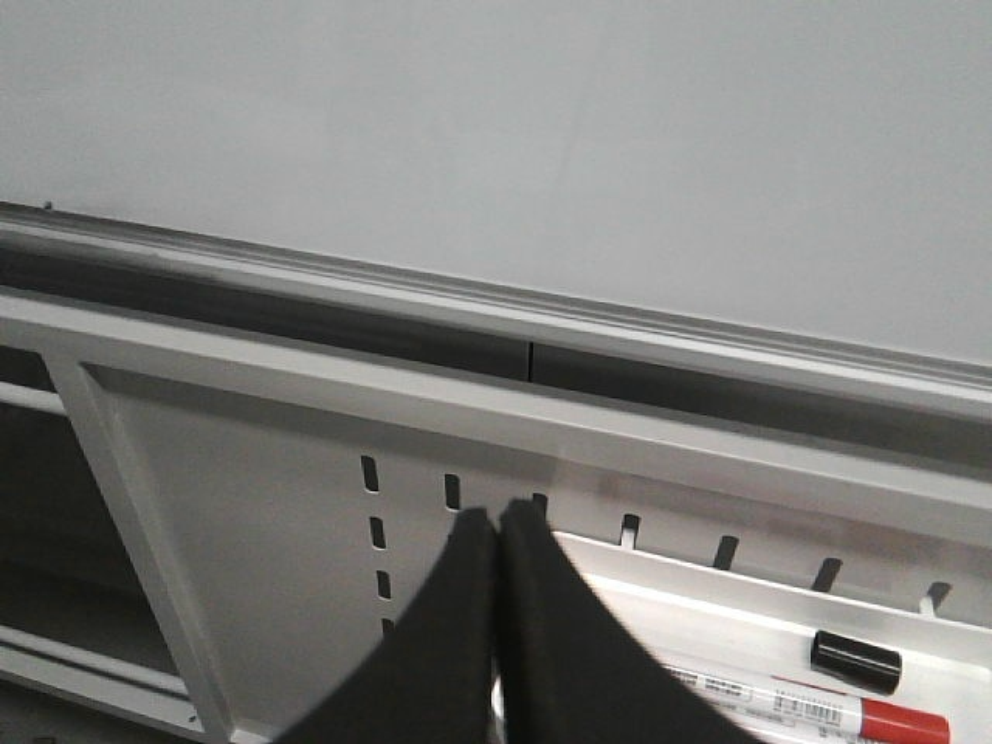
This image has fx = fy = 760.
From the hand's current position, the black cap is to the right.
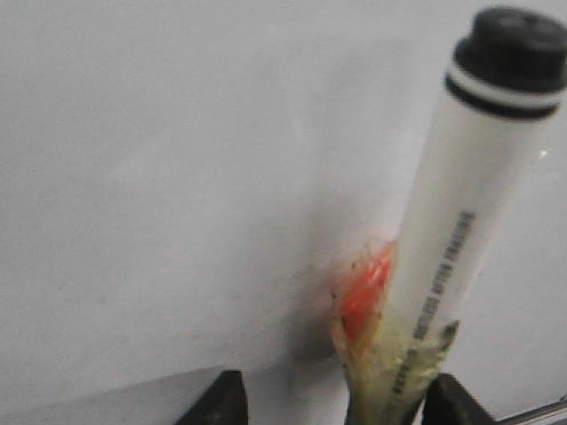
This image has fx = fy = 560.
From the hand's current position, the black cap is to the right.
